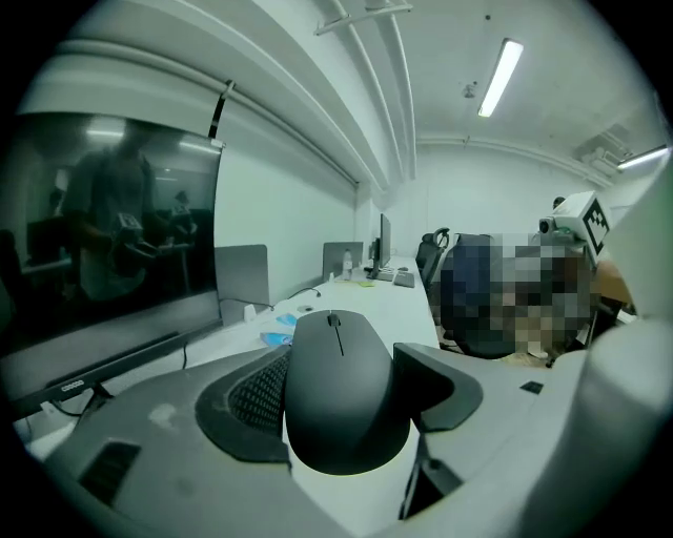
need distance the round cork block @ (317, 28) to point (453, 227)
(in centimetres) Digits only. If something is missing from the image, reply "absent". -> absent
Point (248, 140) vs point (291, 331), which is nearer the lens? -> point (291, 331)
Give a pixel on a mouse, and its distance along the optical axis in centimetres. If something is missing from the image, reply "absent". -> (342, 384), 6.8 centimetres
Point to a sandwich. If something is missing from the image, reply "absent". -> absent
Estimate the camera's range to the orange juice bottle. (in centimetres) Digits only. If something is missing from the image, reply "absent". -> absent
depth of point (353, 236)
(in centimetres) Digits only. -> 207.1
